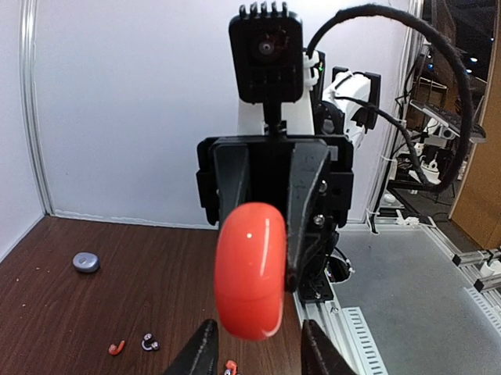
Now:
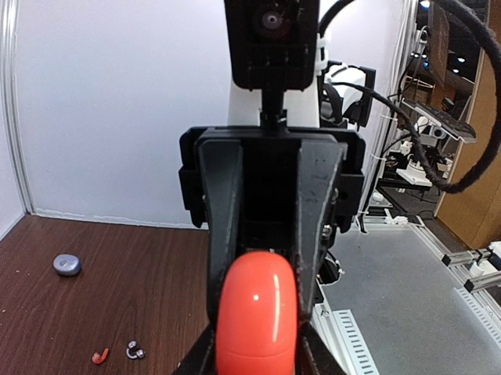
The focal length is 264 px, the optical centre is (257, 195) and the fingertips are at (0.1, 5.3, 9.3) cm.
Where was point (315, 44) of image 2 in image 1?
[302, 65]
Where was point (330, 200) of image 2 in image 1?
[317, 188]
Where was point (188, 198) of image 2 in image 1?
[204, 197]
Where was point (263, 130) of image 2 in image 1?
[266, 137]
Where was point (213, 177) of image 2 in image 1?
[224, 175]
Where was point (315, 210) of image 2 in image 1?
[302, 194]
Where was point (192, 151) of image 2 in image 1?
[207, 155]
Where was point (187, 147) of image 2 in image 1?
[203, 153]
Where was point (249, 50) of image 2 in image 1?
[250, 71]
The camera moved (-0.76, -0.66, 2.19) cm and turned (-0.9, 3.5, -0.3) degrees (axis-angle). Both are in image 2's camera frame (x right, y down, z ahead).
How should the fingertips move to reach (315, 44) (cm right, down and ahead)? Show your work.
Same point in image 1: (302, 65)
Lens distortion: too large to triangulate
Depth by eye ≈ 9.2 cm
Right of the camera ≈ 2.4 cm
Down from the camera ≈ -6.1 cm
From the fingertips = (right, down, depth) - fingertips = (2.4, -6.1, 9.2) - (0.1, 5.3, 9.3) = (2.3, -11.4, -0.1) cm
Between the fingers? no
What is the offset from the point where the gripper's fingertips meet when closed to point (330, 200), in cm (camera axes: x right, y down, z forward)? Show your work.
Same point in image 1: (317, 188)
Lens distortion: small
With the camera's turn undone = (317, 188) rotated by (0.9, -3.5, 0.3) degrees = (300, 184)
Disparity in x = 300 - 330 = -30 px
Pixels from centre = 300 - 257 = 43 px
Depth = (focal length · move right - pixels from centre · move ahead) / disparity = (264 · (-0.76) - 43 · 2.19) / (-30) = (-200.64 - 94.17) / (-30) = -294.81 / (-30) = 9.8 cm
Right of the camera = (x - centre x) · depth / focal length = (330 - 257) · 9.8 / 264 = 2.7 cm
Down from the camera = (y - centre y) · depth / focal length = (200 - 195) · 9.8 / 264 = 0.2 cm
From the fingertips = (right, down, depth) - fingertips = (2.7, 0.2, 9.8) - (0.1, 5.3, 9.3) = (2.6, -5.1, 0.5) cm
Between the fingers? no
